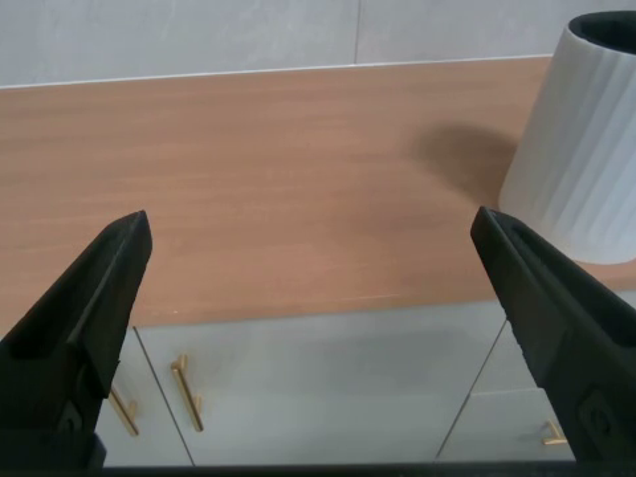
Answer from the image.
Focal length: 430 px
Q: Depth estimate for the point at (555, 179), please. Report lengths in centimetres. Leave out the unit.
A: 40.4
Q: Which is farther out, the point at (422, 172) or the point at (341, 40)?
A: point at (341, 40)
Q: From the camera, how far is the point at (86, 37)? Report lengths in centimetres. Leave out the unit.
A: 73.0
